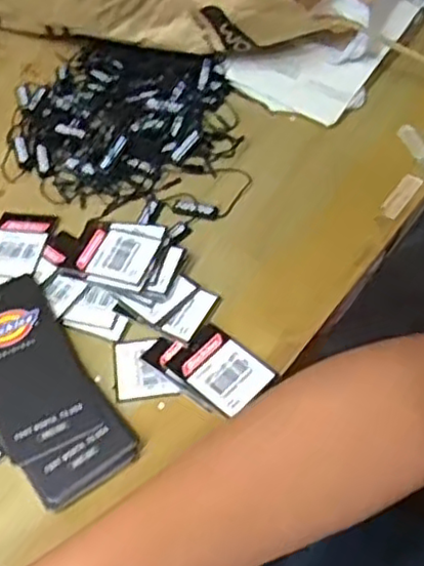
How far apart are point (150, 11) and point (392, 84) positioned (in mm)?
175

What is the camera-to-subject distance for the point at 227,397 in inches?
13.96

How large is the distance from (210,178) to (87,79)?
0.121m

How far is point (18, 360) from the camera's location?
1.200 feet

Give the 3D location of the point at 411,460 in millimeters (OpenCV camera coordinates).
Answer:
(84, 75, 281)

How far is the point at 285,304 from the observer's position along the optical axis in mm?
393

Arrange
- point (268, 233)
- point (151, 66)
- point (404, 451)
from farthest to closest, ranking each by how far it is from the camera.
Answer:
point (151, 66) > point (268, 233) > point (404, 451)

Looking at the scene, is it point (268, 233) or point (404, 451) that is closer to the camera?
point (404, 451)

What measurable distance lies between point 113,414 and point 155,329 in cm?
5.5

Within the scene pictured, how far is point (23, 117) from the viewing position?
0.480m

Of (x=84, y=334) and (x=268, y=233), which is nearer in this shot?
(x=84, y=334)

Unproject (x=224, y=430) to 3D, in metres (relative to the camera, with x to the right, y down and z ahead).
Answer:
(0.005, 0.058, 0.261)

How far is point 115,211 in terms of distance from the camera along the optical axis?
427 mm

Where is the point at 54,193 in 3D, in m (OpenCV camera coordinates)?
(-0.100, -0.055, 0.446)

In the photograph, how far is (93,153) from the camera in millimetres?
454

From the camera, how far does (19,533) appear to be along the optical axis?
317 millimetres

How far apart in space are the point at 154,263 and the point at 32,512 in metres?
0.150

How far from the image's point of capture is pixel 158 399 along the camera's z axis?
0.360 metres

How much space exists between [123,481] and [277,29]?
0.288 meters

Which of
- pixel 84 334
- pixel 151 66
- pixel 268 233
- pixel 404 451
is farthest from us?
pixel 151 66

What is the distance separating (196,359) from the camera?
367mm

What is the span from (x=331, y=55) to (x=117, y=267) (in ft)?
0.715

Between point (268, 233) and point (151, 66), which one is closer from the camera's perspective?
point (268, 233)
